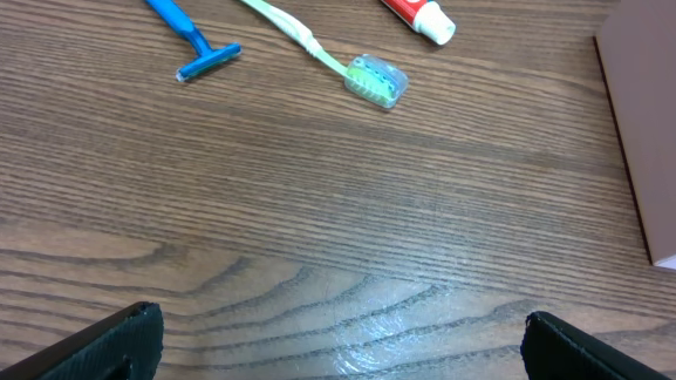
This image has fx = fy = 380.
the spot at (x=526, y=221) depth from viewpoint: 207 millimetres
more distant: the spot at (x=39, y=262) or the spot at (x=496, y=67): The spot at (x=496, y=67)
the spot at (x=670, y=103) depth (from camera): 194 millimetres
camera proximity the spot at (x=266, y=235) vs the spot at (x=640, y=374): The spot at (x=640, y=374)
the spot at (x=438, y=192) depth (from camera): 211 millimetres
the spot at (x=266, y=235)–the spot at (x=496, y=67) distance: 195 millimetres
the spot at (x=670, y=103) → the spot at (x=526, y=221) length: 94 millimetres
